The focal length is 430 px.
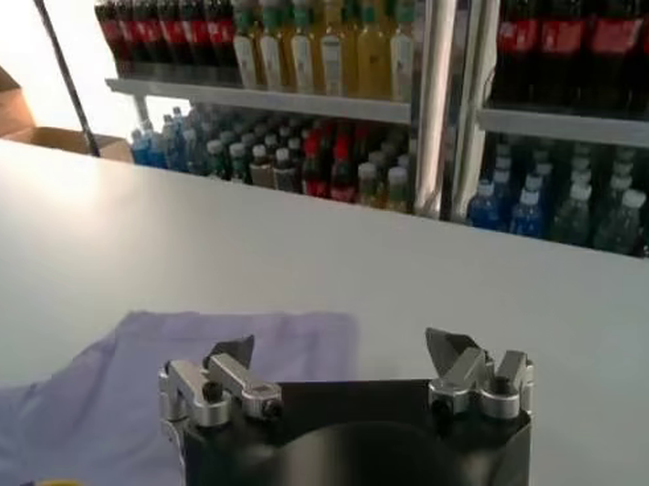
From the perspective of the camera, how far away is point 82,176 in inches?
18.69

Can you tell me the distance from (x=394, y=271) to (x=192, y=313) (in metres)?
0.139

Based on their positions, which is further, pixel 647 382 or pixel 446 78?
pixel 446 78

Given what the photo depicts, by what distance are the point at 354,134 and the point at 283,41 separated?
0.836ft

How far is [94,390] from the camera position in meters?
0.236

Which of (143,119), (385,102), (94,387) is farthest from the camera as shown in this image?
(143,119)

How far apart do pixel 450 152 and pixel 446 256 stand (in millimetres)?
492

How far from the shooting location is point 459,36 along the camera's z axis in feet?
2.202

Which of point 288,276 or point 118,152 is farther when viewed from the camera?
point 118,152

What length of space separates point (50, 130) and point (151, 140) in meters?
1.546

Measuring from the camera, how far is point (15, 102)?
7.291 feet

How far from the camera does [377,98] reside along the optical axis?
2.757 feet

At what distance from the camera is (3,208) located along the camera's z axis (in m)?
0.426

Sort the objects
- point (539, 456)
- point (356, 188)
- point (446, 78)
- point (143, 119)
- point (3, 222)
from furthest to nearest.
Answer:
1. point (143, 119)
2. point (356, 188)
3. point (446, 78)
4. point (3, 222)
5. point (539, 456)

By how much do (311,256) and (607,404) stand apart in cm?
20.0

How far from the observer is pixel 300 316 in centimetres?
27.3

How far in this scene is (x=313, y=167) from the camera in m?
0.983

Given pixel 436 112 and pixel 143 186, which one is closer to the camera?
pixel 143 186

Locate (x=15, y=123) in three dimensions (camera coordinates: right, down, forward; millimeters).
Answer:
(-1600, -618, 2247)

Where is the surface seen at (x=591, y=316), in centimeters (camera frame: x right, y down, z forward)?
(16.0, 4.4, 25.6)

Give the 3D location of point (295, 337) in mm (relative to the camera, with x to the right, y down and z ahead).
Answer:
(-17, 56, 258)

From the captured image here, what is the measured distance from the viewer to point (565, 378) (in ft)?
0.730

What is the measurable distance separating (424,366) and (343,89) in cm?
73.6
